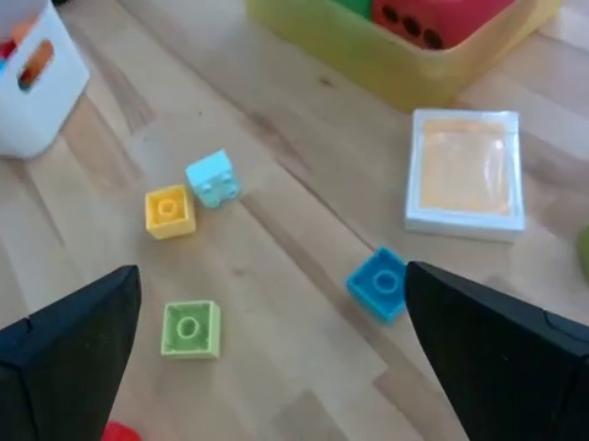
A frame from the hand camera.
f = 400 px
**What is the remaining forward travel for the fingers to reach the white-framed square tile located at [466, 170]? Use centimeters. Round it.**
15 cm

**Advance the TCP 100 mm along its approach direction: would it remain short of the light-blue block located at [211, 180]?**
yes

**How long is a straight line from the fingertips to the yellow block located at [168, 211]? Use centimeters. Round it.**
20 cm

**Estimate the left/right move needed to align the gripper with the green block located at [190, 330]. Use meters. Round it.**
0.04 m to the left

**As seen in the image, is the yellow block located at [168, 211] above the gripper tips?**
yes

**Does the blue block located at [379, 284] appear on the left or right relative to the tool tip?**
right

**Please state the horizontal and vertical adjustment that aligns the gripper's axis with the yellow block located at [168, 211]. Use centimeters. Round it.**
7 cm to the left / 4 cm down

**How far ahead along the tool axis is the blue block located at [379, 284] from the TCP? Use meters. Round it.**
0.11 m

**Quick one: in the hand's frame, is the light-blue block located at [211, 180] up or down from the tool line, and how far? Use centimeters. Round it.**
2 cm down

